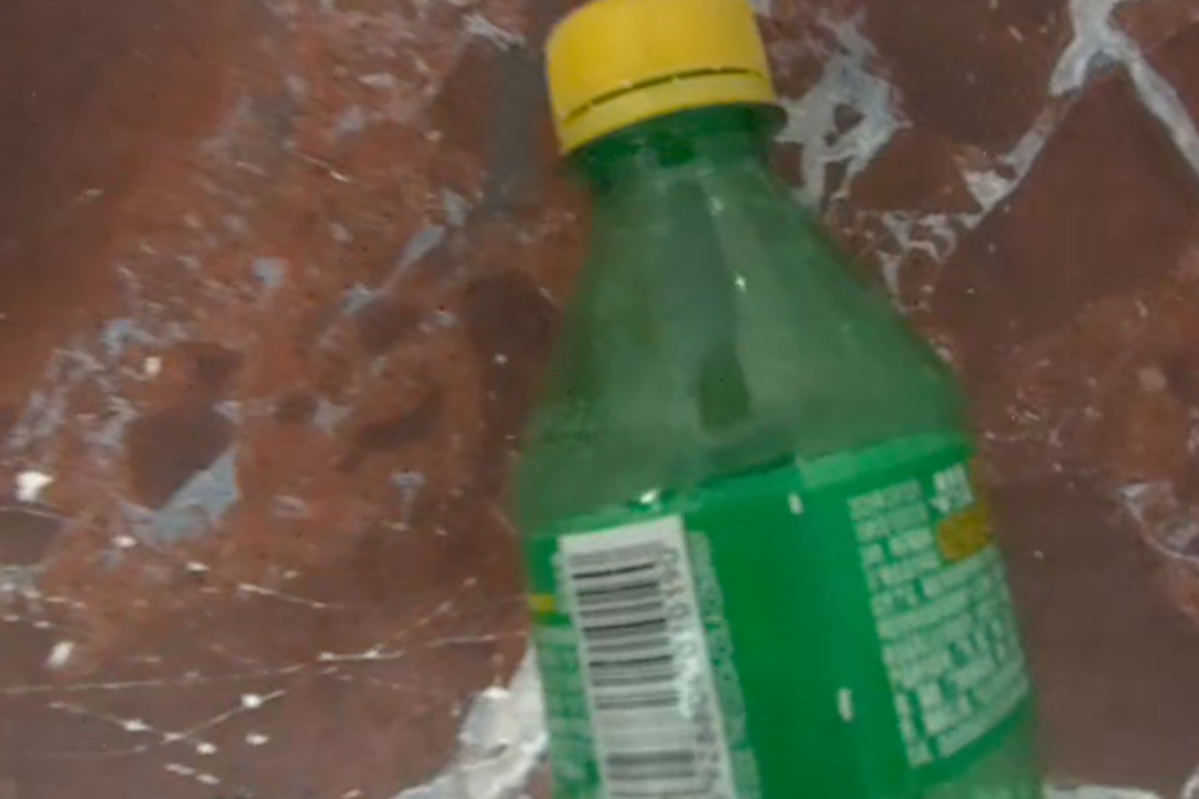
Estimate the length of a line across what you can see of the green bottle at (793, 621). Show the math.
Physical size: about 5.7 cm
Edges: (541, 672), (1001, 579)
Size in the image = sqrt((1001 - 541)^2 + (672 - 579)^2) = 469 px
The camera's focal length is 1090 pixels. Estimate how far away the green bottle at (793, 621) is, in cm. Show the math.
Depth = focal length * physical size / size in the image = 1090 * 5.7 / 469 = 13.2 cm
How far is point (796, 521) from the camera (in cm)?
12.2
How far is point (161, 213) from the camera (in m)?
0.18
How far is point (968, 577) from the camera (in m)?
0.13
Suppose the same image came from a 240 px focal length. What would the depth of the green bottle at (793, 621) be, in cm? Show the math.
Depth = focal length * physical size / size in the image = 240 * 5.7 / 469 = 2.9 cm
